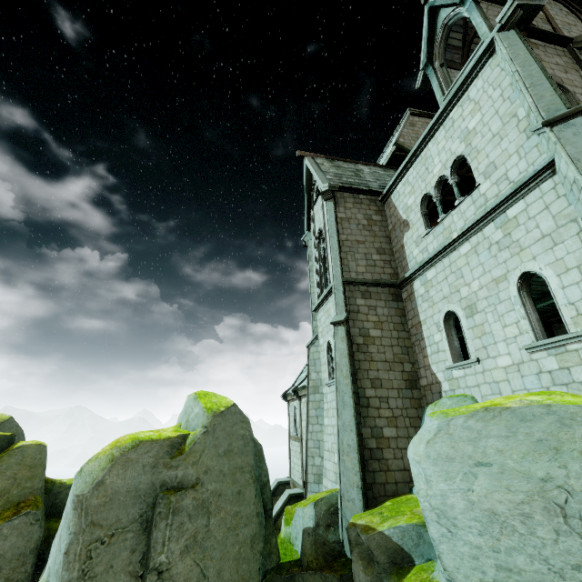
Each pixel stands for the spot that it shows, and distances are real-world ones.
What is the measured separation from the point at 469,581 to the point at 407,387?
7193 mm

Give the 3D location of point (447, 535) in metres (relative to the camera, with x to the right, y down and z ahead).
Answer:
(3.00, 4.67, 5.57)

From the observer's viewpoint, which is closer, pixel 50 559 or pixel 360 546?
pixel 50 559

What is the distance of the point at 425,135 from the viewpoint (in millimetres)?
12438

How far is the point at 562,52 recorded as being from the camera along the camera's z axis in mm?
9852

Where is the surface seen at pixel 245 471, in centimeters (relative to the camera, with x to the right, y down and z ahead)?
(-116, 464, 748)

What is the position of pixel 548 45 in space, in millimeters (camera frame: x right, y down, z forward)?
(8707, -8277, 9828)

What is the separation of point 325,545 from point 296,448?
11568 millimetres

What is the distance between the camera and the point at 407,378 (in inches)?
478

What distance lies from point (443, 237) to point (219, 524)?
1151cm

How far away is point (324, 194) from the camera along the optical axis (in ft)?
50.2

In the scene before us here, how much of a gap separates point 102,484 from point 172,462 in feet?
4.53

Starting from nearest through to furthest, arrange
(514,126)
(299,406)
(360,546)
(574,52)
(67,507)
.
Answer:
1. (67,507)
2. (360,546)
3. (514,126)
4. (574,52)
5. (299,406)

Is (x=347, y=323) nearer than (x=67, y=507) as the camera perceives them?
No

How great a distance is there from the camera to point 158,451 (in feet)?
21.8

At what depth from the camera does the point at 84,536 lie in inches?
210

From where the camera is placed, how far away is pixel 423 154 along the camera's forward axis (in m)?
12.9

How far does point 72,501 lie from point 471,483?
301 inches

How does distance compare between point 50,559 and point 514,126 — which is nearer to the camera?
point 50,559

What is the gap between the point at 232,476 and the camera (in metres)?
7.21

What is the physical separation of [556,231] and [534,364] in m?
3.45

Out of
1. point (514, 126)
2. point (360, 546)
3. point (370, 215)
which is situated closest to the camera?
point (360, 546)

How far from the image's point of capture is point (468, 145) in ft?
33.9
